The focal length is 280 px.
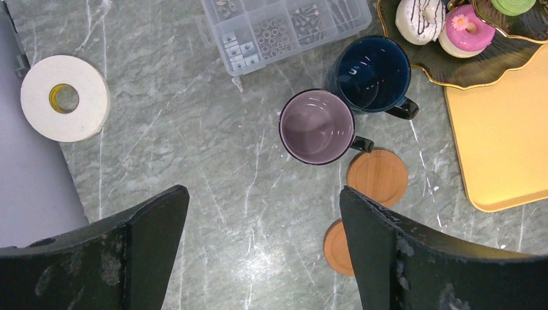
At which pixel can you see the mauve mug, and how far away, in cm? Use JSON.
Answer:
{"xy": [316, 126], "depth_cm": 40.8}

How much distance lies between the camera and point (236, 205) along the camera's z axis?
41.5cm

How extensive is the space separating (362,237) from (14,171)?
456 millimetres

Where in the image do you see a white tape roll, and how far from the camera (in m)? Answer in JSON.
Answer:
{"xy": [65, 97], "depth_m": 0.397}

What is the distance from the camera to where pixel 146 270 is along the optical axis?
102 mm

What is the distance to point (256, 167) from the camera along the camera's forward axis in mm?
412

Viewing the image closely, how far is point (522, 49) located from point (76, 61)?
620 millimetres

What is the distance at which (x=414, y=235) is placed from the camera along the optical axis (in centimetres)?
8.1

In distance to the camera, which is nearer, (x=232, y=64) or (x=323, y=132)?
(x=232, y=64)

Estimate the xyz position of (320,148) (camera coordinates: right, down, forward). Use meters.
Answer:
(0.067, -0.012, 0.397)

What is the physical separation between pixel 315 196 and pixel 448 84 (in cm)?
24.1

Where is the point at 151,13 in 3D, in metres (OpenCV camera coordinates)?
(-0.174, -0.205, 0.394)

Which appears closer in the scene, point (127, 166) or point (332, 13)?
point (332, 13)

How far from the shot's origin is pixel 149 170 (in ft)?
1.343

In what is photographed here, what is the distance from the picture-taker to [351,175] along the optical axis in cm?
41.0

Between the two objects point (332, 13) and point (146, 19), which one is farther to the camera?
point (146, 19)

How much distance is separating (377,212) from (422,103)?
0.374 meters

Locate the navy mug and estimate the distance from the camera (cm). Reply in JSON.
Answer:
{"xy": [373, 72], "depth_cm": 39.4}

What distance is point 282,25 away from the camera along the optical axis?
1.194 ft

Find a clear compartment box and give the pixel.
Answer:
(284, 29)

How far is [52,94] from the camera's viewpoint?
15.44 inches
